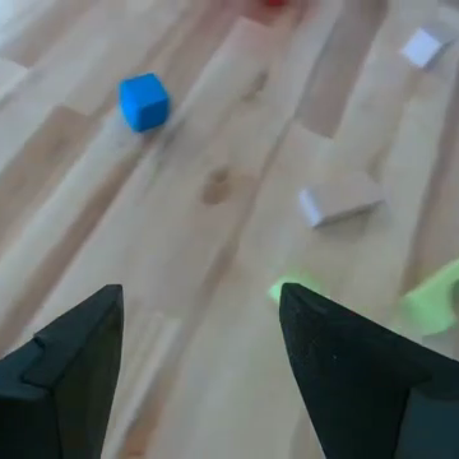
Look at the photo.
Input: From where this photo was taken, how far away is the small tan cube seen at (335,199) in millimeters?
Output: The small tan cube seen at (335,199) sits about 321 mm away.
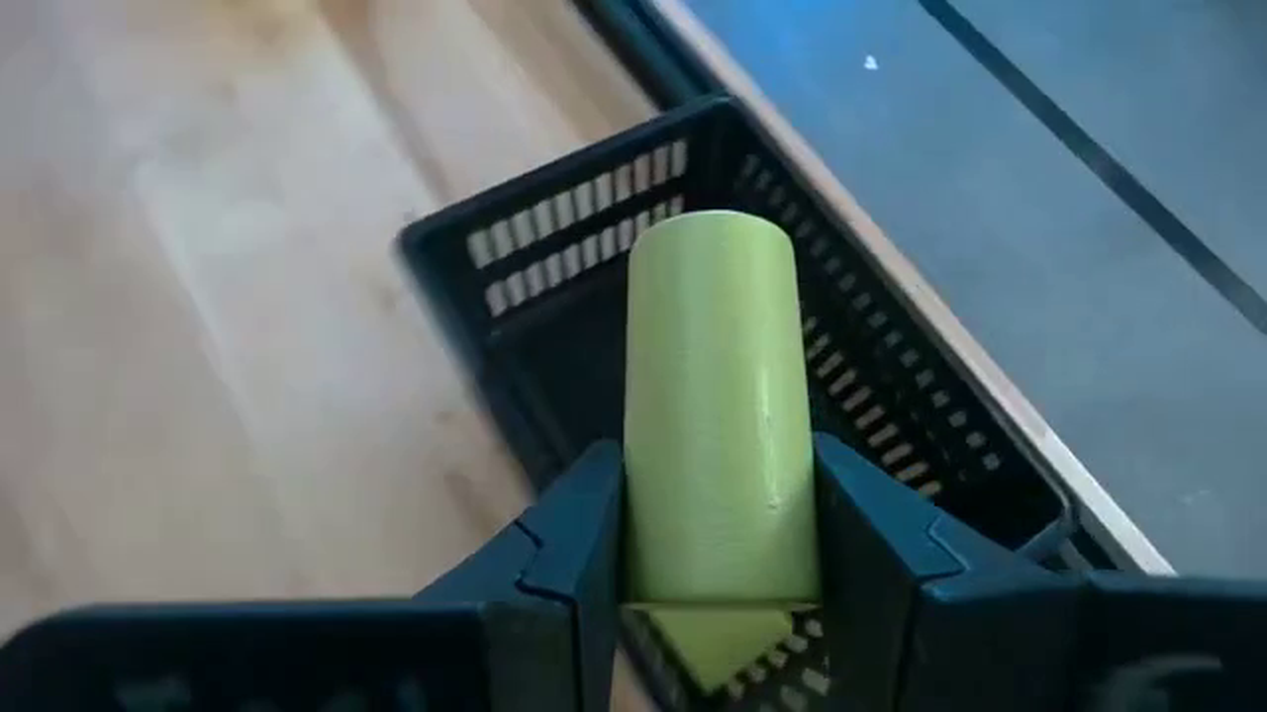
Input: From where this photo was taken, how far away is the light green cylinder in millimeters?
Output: The light green cylinder sits about 93 mm away.
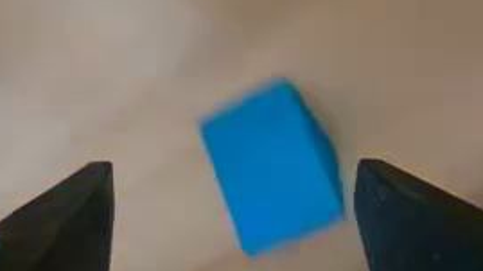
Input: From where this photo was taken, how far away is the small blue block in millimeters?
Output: The small blue block sits about 159 mm away.
